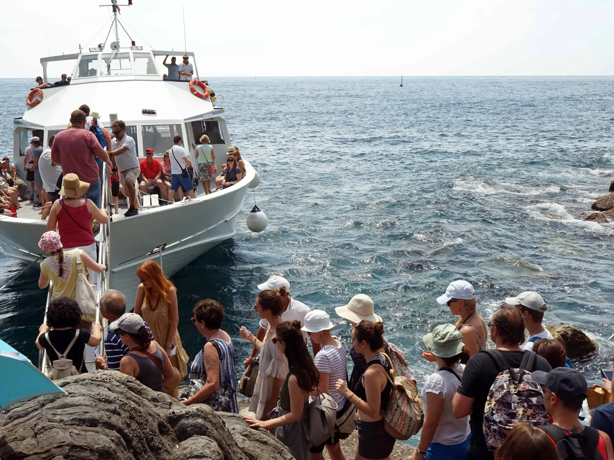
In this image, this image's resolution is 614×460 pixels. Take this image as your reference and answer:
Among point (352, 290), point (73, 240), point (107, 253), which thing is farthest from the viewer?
point (352, 290)

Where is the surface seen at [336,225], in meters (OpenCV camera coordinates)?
(0.90, -0.15, 18.52)

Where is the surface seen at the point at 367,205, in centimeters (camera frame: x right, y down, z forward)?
(215, -86, 2131)

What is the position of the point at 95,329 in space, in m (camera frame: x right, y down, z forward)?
(-1.72, 0.81, 4.77)

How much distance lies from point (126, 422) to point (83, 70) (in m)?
13.7

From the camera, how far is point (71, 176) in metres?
6.06

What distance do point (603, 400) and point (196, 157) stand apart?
9.56 m

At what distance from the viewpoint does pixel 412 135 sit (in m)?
45.9

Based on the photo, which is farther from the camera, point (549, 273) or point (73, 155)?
point (549, 273)

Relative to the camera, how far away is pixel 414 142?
41.1 meters

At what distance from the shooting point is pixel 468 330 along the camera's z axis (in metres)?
4.91

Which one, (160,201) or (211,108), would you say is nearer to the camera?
(160,201)

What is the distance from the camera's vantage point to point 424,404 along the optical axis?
427 centimetres

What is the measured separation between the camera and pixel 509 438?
3.02 m

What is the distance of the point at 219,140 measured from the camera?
14185 mm

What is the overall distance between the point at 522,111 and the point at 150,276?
70.8 m

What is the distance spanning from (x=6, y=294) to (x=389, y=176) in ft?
60.0

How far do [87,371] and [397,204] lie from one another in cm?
1722

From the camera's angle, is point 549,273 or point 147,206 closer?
point 147,206

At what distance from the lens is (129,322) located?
13.5ft

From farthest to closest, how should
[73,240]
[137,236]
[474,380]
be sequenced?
[137,236] > [73,240] > [474,380]

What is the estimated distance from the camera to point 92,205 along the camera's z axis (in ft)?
21.0

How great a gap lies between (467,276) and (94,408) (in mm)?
11734
